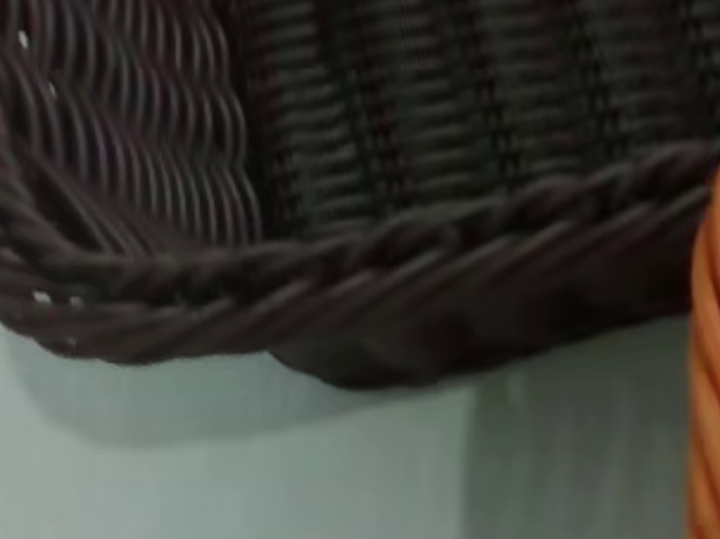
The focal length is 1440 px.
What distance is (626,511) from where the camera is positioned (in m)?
0.314

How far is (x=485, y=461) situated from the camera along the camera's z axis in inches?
12.81

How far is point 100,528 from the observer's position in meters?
0.337

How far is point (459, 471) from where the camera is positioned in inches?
12.84

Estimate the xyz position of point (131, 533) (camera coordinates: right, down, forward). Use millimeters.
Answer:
(-53, 62, 336)

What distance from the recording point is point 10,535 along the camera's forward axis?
34.0cm

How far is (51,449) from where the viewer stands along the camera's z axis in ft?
1.138

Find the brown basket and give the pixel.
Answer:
(426, 29)

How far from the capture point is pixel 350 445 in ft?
1.099

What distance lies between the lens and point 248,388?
346 mm
